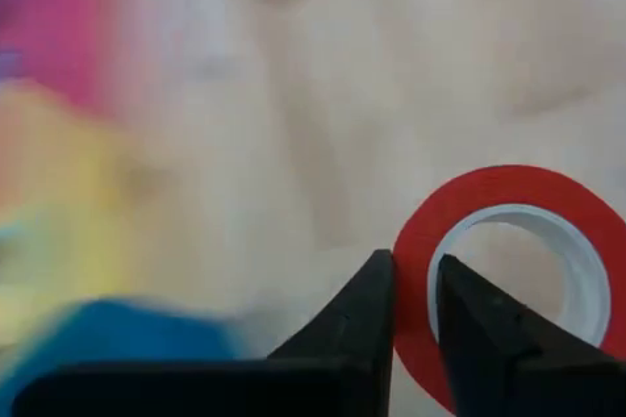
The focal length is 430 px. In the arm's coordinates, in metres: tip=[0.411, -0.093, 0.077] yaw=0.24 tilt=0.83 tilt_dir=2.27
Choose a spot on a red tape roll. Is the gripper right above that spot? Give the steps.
Red tape roll: at (529, 183)
Where the gripper would land: (415, 272)
Error right in the picture ≈ 0.030 m
Error up in the picture ≈ 0.021 m
Picture right, in the arm's axes = (cos(yaw), sin(yaw)) = (cos(0.24), sin(0.24)) = (0.971, 0.238)
Picture up, in the arm's axes = (-sin(yaw), cos(yaw)) = (-0.238, 0.971)
Move = error right × picture right + error up × picture up = 0.030 × (0.971, 0.238) + 0.021 × (-0.238, 0.971) = (0.024, 0.028) m
New position = tip + move = (0.411, -0.093) + (0.024, 0.028) = (0.435, -0.065) m
Length of the move = √(0.024² + 0.028²) = 0.037 m
Lined up (within 0.02 m)? 0.037 ≥ 0.02, so no
